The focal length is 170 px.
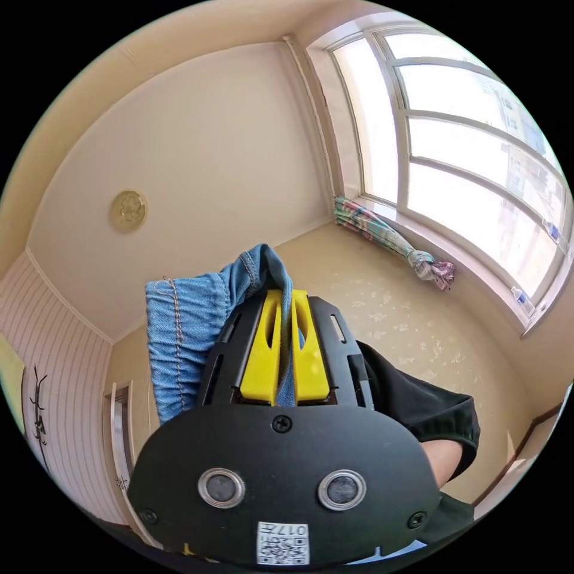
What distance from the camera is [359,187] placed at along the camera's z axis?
6.735 ft

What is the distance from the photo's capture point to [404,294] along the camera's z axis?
1.537 metres

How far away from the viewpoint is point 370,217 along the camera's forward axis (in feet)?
5.851

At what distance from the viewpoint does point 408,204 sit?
158.6 cm

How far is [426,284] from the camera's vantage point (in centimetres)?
151.6

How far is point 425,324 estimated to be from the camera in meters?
1.294

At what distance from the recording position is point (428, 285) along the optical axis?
1.505 meters

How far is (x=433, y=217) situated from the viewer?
1.394 meters

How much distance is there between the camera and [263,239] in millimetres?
2335
